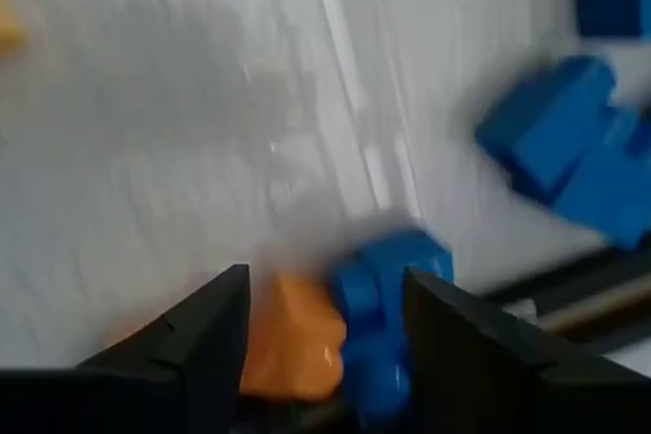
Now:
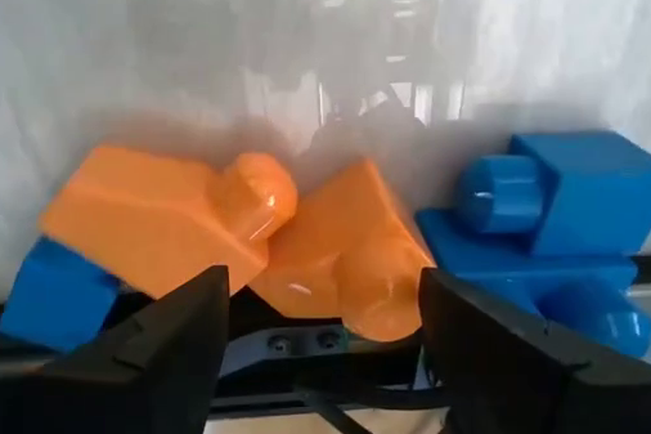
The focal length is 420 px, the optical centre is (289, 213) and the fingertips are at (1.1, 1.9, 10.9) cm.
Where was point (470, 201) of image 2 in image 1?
[338, 301]
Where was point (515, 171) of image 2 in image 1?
[357, 275]
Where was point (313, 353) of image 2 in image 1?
out of view
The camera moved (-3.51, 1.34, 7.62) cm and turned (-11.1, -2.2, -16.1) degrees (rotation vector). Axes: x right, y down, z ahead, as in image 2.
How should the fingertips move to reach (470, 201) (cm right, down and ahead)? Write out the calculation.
Same point in image 1: (338, 301)
Lens distortion: small
With the camera's turn undone = (338, 301) rotated by (11.1, 2.2, 16.1) degrees = (338, 232)
Disparity in x = 338 − 470 = -132 px
Pixels from centre = 338 − 289 = 49 px
Depth = (focal length × move right − pixels from centre × move ahead) / disparity = (420 × (-3.51) − 49 × 7.62) / (-132) = (-1474.2 − 373.38) / (-132) = -1847.58 / (-132) = 14.0 cm
Right of the camera = (x − centre x) × depth / focal length = (470 − 289) × 14.0 / 420 = 6.0 cm
Down from the camera = (y − centre y) × depth / focal length = (201 − 213) × 14.0 / 420 = -0.4 cm
From the fingertips = (right, down, depth) − fingertips = (6.0, -0.4, 14.0) − (1.1, 1.9, 10.9) = (4.9, -2.3, 3.1) cm
Between the fingers? no
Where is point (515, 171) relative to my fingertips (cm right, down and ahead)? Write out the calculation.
Same point in image 1: (357, 275)
Lens distortion: small
With the camera's turn undone = (357, 275) rotated by (11.1, 2.2, 16.1) degrees = (364, 213)
Disparity in x = 364 − 515 = -151 px
Pixels from centre = 364 − 289 = 75 px
Depth = (focal length × move right − pixels from centre × move ahead) / disparity = (420 × (-3.51) − 75 × 7.62) / (-151) = (-1474.2 − 571.5) / (-151) = -2045.7 / (-151) = 13.5 cm
Right of the camera = (x − centre x) × depth / focal length = (515 − 289) × 13.5 / 420 = 7.3 cm
Down from the camera = (y − centre y) × depth / focal length = (171 − 213) × 13.5 / 420 = -1.4 cm
From the fingertips = (right, down, depth) − fingertips = (7.3, -1.4, 13.5) − (1.1, 1.9, 10.9) = (6.2, -3.3, 2.6) cm
Between the fingers? no
